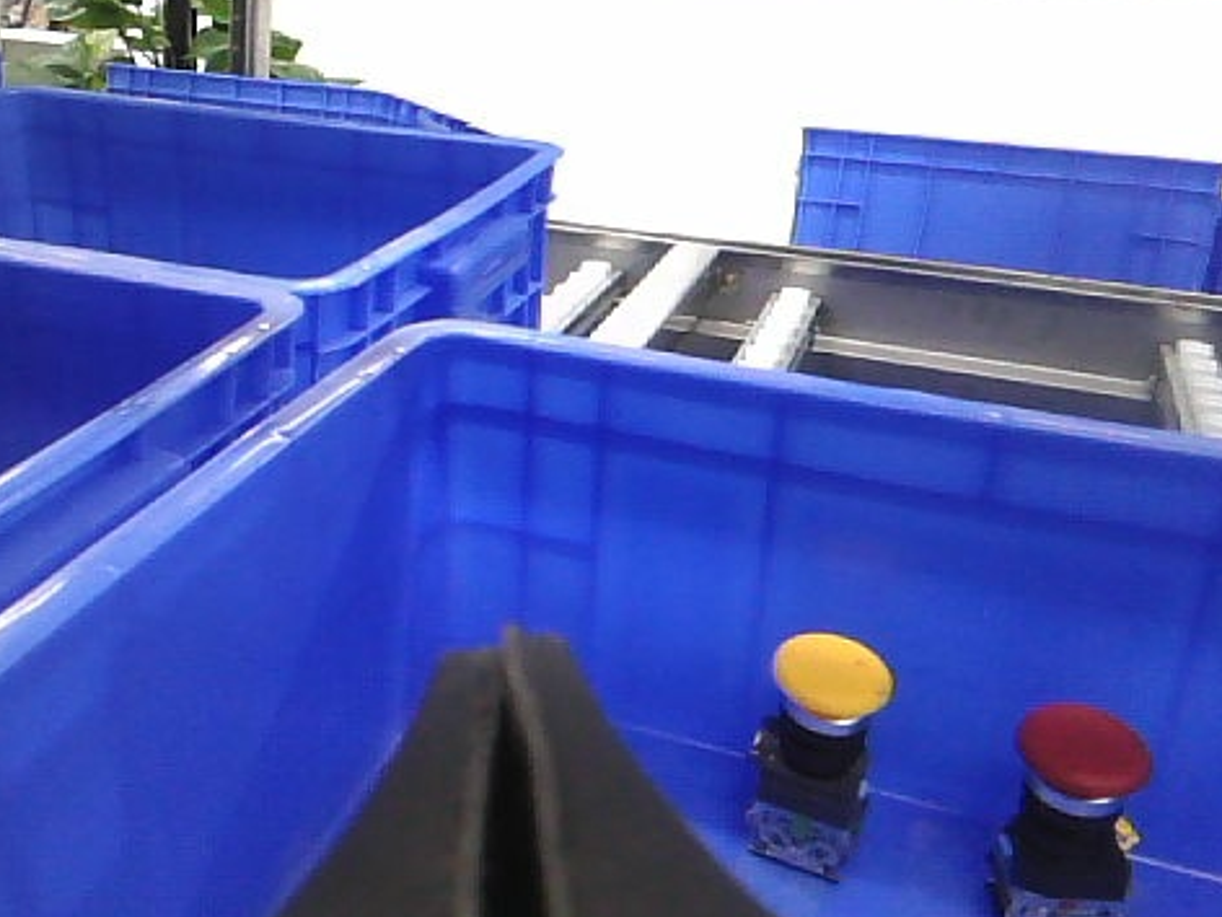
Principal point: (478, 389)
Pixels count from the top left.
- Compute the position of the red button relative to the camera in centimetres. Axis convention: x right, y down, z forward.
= [18.6, 11.1, 39.6]
